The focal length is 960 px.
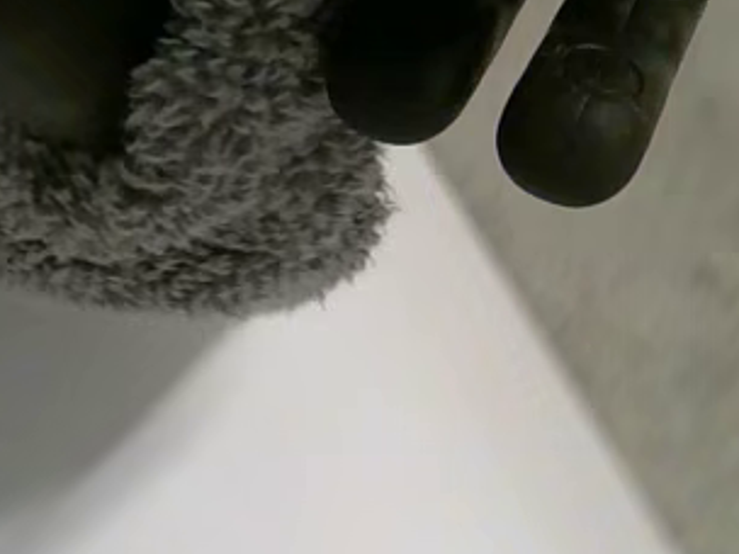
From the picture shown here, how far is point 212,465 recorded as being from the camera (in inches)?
10.91

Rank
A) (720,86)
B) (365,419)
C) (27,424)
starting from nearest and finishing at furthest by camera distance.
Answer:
(27,424), (365,419), (720,86)

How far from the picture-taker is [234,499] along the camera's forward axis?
27.8cm

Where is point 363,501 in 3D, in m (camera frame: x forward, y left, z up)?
(0.338, 0.003, -0.077)

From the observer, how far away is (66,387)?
24.4 cm

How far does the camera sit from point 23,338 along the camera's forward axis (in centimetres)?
24.0

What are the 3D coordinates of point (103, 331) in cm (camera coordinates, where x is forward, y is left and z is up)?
(26.7, 7.5, -1.5)

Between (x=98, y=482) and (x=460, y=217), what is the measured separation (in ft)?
1.372

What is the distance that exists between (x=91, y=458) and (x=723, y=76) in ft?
1.513

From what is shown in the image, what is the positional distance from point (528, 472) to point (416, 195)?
0.176 meters

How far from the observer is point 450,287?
1.770ft

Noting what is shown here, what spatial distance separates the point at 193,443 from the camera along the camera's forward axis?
0.275 metres

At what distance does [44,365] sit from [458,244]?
378mm

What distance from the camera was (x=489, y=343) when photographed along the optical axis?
0.546 m

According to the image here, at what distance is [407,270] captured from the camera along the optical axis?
1.618ft

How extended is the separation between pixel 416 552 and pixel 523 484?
0.136 m

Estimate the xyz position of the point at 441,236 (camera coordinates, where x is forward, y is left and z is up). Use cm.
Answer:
(57.2, -4.1, 2.4)

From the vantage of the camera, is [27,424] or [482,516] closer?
[27,424]

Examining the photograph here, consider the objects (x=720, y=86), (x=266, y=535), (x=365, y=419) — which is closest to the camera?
(x=266, y=535)

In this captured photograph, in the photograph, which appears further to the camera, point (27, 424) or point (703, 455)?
point (703, 455)

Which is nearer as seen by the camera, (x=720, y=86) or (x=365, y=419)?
(x=365, y=419)

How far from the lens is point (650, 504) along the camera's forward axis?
0.646 metres

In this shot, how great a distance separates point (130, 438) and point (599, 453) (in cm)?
42.4
